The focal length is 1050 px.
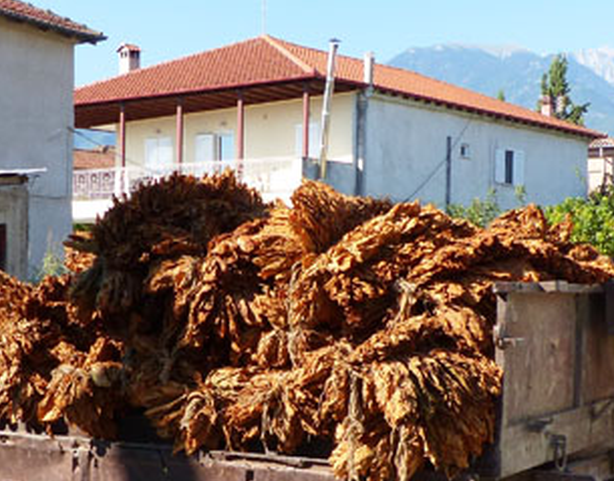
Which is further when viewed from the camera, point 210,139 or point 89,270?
point 210,139

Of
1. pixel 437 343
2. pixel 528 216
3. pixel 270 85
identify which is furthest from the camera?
pixel 270 85

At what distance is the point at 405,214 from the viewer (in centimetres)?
372

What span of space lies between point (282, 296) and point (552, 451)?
1.11 m

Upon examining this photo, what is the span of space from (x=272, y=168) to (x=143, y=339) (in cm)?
2346

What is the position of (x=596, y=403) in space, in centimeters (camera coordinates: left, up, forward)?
(-114, -66, 437)

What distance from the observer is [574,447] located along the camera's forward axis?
4104 mm

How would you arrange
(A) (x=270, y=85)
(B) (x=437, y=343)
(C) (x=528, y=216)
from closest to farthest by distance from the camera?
(B) (x=437, y=343)
(C) (x=528, y=216)
(A) (x=270, y=85)

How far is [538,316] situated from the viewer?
3771mm

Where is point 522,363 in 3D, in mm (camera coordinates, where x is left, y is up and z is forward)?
(-709, -412, 3619)

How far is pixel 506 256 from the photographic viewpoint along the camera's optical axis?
384 cm

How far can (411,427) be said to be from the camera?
3.27 metres

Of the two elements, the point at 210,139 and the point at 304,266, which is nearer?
the point at 304,266

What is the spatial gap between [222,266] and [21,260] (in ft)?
39.6

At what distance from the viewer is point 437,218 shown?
3785 millimetres

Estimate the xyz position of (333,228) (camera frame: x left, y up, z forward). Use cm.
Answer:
(-9, 4, 382)

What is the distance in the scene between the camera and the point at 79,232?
415 centimetres

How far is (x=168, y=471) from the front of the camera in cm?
379

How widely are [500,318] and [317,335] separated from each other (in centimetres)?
62

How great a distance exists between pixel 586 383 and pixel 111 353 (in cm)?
186

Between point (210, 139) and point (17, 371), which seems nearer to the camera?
point (17, 371)

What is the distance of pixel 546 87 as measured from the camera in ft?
181

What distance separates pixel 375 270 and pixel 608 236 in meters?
7.37
